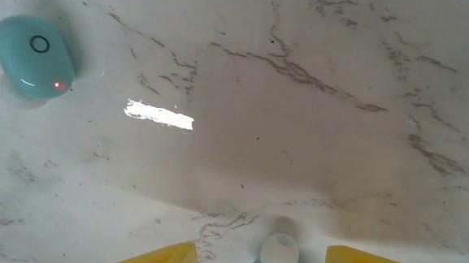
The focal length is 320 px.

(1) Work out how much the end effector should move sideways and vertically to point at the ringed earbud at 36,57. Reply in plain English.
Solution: Relative to where the gripper currently aims, the ringed earbud at 36,57 lies 0.056 m to the left and 0.056 m up.
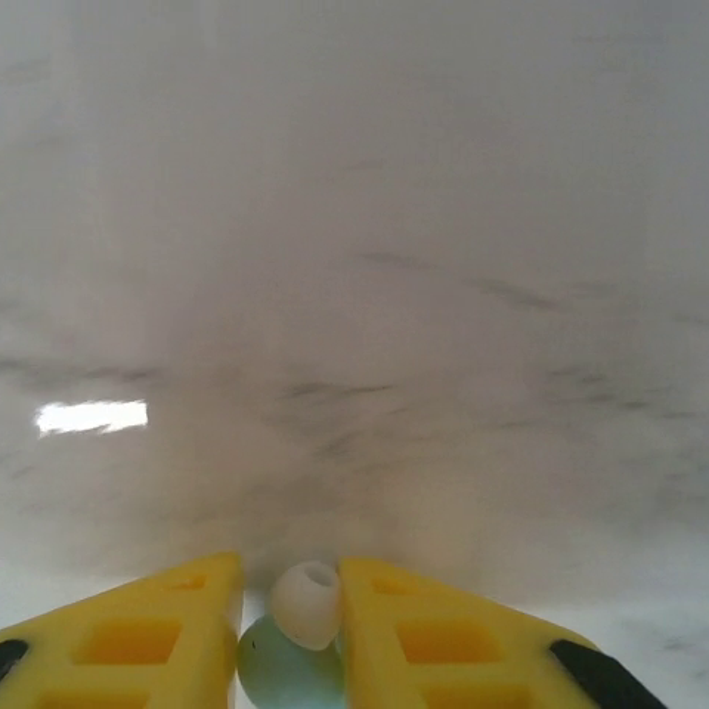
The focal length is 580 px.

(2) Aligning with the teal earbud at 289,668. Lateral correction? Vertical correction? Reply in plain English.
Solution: The alignment correction needed for the teal earbud at 289,668 in the gripper's own frame is 0.001 m to the left and 0.005 m down.
